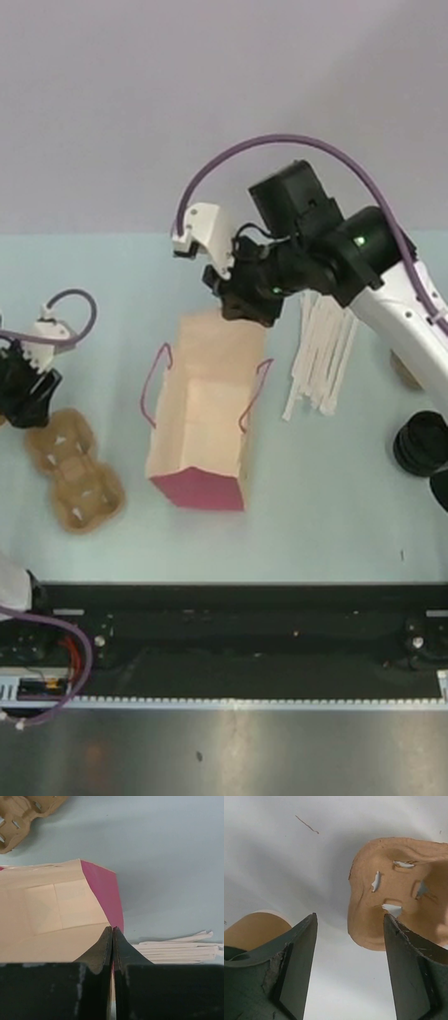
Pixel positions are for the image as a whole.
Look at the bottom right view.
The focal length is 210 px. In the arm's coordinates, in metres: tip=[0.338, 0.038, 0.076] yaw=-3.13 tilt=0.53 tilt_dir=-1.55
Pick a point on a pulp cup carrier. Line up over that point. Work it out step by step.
Pulp cup carrier: pixel (428, 894)
Where the gripper would land: (350, 906)
Gap right in the image ≈ 0.077 m
Gap up in the image ≈ 0.000 m
Image right, in the arm's axes = (cos(yaw), sin(yaw)) = (cos(-3.13), sin(-3.13)) = (-1.000, -0.012)
Image up, in the arm's axes = (-sin(yaw), cos(yaw)) = (0.012, -1.000)
Move = gap right × image right + gap up × image up = 0.077 × (-1.000, -0.012) + 0.000 × (0.012, -1.000) = (-0.077, -0.001) m
New position = tip + move = (0.338, 0.038) + (-0.077, -0.001) = (0.261, 0.037) m
Distance to move = √((-0.077)² + (-0.001)²) = 0.077 m
Lined up before moving (within 0.02 m)? 0.077 ≥ 0.02, so no
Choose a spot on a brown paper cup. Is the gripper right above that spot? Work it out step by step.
Brown paper cup: pixel (248, 930)
Where the gripper would land: (350, 906)
Gap right in the image ≈ -0.084 m
Gap up in the image ≈ -0.016 m
Image right, in the arm's axes = (cos(yaw), sin(yaw)) = (cos(-3.13), sin(-3.13)) = (-1.000, -0.012)
Image up, in the arm's axes = (-sin(yaw), cos(yaw)) = (0.012, -1.000)
Move = gap right × image right + gap up × image up = -0.084 × (-1.000, -0.012) + (-0.016) × (0.012, -1.000) = (0.084, 0.017) m
New position = tip + move = (0.338, 0.038) + (0.084, 0.017) = (0.422, 0.055) m
Distance to move = √(0.084² + 0.017²) = 0.086 m
Lined up (within 0.02 m)? 0.086 ≥ 0.02, so no
